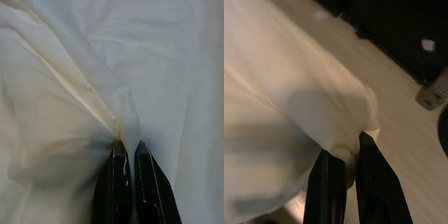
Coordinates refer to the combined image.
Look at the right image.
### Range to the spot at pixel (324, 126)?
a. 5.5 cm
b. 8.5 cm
b

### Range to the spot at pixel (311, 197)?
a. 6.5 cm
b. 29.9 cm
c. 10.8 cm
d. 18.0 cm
a

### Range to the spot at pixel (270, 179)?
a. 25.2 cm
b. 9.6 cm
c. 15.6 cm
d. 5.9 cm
b

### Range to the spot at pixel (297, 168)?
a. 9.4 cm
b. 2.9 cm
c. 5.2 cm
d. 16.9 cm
a

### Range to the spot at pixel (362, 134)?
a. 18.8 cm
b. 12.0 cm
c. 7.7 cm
c

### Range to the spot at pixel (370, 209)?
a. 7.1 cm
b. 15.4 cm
a

